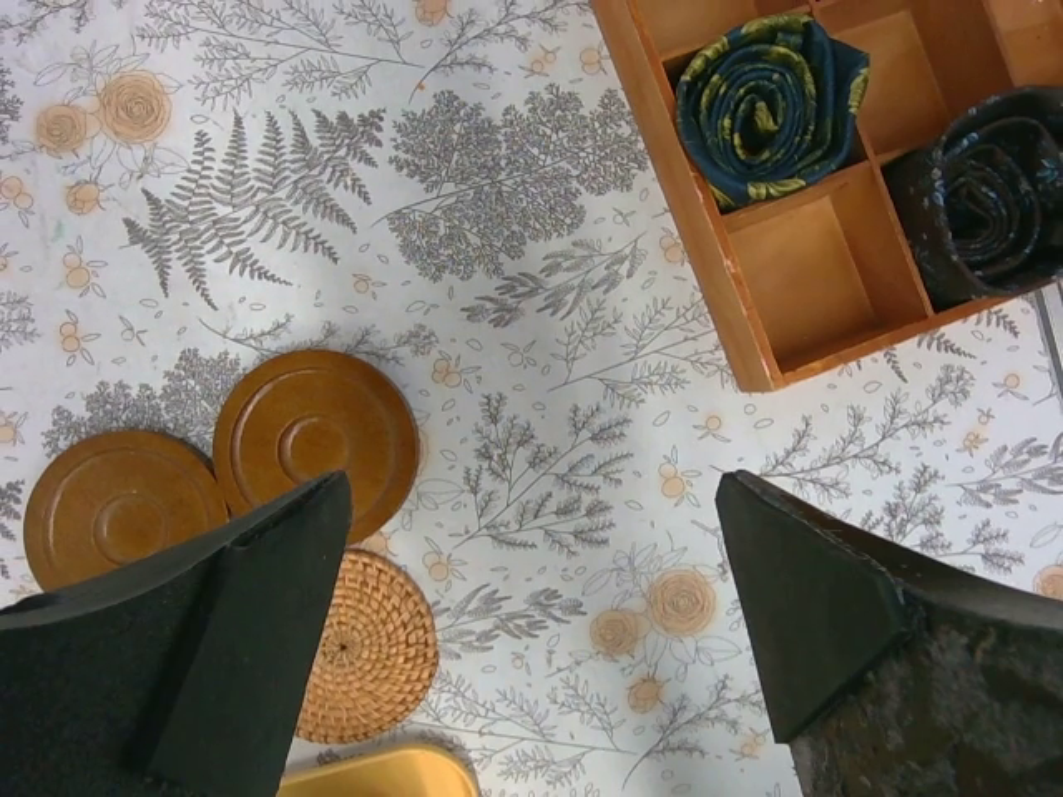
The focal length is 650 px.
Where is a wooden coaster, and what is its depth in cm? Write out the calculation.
Location: (123, 497)
Edge pixels: (24, 533), (205, 463)
Apparent size = √((205 − 24)² + (533 − 463)²) = 194 px
True size ≈ 10.4 cm
Depth = focal length × true size ÷ apparent size = 650 × 10.4 ÷ 194 = 34.8 cm
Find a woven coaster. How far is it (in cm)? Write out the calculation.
Location: (377, 655)
Edge pixels: (353, 741), (401, 571)
Apparent size = √((401 − 353)² + (741 − 571)²) = 177 px
True size ≈ 9.8 cm
Depth = focal length × true size ÷ apparent size = 650 × 9.8 ÷ 177 = 36.0 cm
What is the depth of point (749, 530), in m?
0.13
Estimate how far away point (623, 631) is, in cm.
36.5
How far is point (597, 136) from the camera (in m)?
0.36
